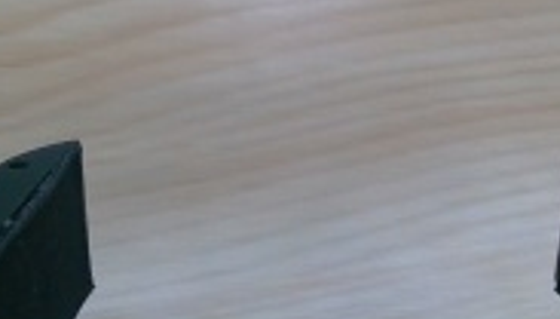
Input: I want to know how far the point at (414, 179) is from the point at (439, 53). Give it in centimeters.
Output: My estimate is 4.0 centimeters.
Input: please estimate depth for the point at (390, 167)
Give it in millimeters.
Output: I'd estimate 152 millimeters.
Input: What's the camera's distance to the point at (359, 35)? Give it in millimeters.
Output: About 172 millimeters from the camera.
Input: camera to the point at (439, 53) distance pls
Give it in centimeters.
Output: The point at (439, 53) sits about 17.2 centimeters away.
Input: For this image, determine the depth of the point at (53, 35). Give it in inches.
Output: Somewhere near 6.3 inches.
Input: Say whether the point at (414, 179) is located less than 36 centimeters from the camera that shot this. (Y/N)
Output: Y
